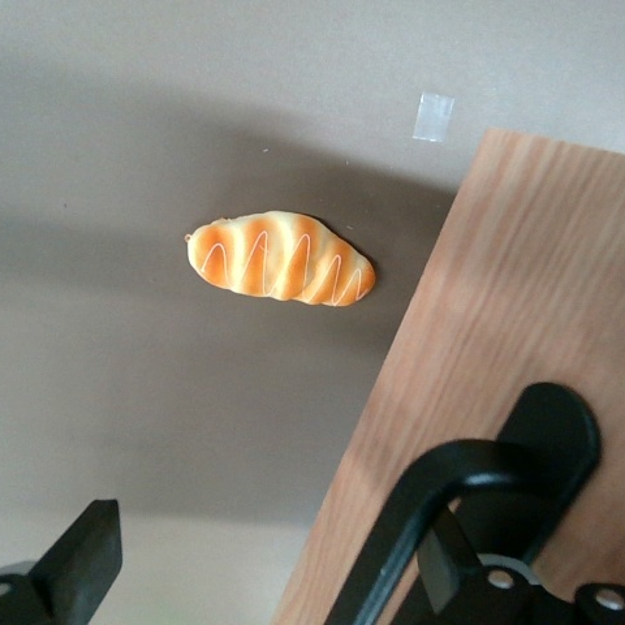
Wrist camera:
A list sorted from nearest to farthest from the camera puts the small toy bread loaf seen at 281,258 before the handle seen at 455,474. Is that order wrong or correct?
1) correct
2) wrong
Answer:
2)
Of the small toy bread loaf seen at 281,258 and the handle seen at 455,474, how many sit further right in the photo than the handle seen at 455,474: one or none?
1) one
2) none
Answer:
2)
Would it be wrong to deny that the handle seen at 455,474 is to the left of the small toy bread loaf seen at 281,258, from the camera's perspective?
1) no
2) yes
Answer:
1)
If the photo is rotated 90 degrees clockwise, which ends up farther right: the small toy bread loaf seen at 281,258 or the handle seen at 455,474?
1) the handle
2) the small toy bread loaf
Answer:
2)
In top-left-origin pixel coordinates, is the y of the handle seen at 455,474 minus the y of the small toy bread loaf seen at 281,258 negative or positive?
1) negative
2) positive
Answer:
2)
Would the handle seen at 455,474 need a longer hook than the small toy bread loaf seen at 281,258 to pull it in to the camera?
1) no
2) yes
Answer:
1)
